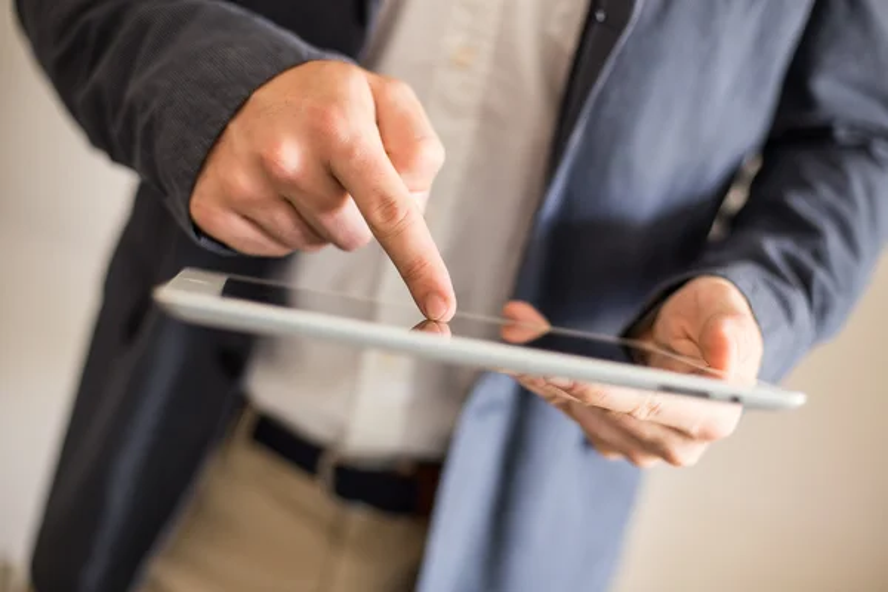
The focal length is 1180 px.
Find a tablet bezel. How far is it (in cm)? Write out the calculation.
Location: (474, 352)
Opposite edges: (154, 295), (798, 406)
Size in pixels = sqrt((798 - 154)**2 + (406 - 295)**2) = 653 px
Actual size ~ 22.3 cm
Distance = focal length * actual size / size in pixels = 1180 * 22.3 / 653 = 40.3 cm
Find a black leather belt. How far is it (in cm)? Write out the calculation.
Location: (351, 478)
Opposite edges: (252, 434), (432, 502)
Size in pixels = sqrt((432 - 252)**2 + (502 - 434)**2) = 192 px
Actual size ~ 11.8 cm
Distance = focal length * actual size / size in pixels = 1180 * 11.8 / 192 = 72.5 cm
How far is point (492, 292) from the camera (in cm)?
69.2
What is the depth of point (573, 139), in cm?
62.6
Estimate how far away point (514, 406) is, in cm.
69.2
